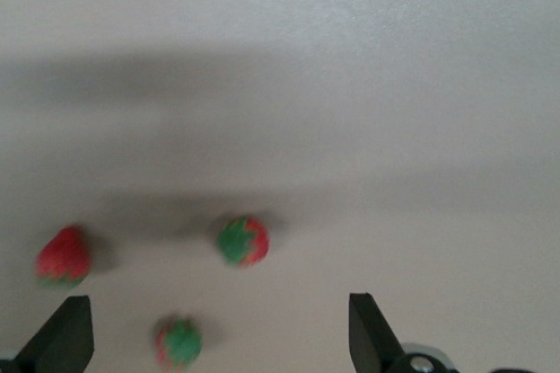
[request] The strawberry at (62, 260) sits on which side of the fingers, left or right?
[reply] Left
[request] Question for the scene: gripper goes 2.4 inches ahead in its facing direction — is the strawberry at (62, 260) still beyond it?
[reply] Yes
